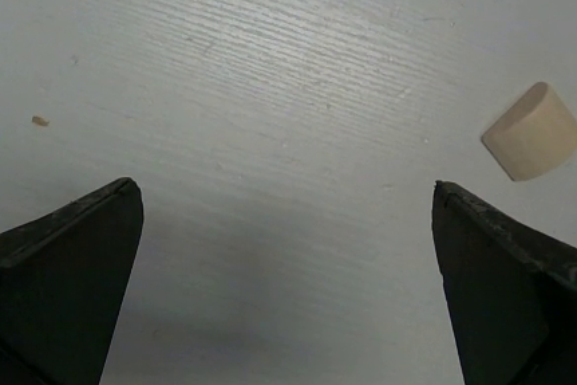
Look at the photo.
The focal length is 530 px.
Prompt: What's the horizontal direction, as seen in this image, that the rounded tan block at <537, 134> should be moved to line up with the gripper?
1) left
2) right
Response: 1)

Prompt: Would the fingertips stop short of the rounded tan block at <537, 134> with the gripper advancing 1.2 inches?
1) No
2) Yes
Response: 2)

